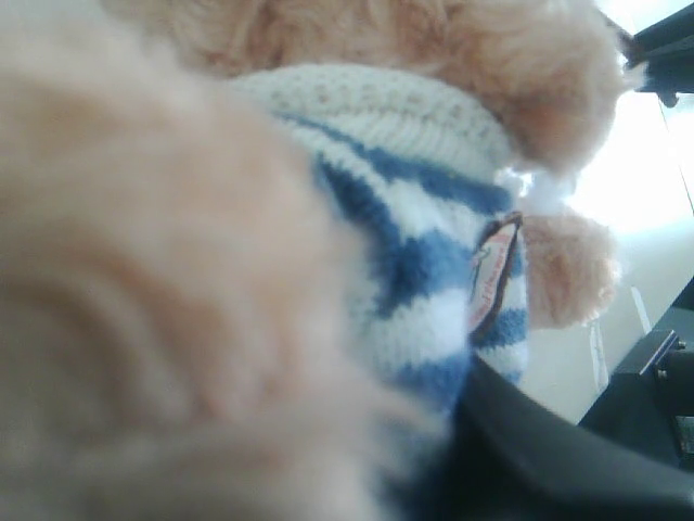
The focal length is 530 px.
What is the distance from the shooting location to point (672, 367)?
514 mm

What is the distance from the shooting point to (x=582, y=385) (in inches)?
17.51
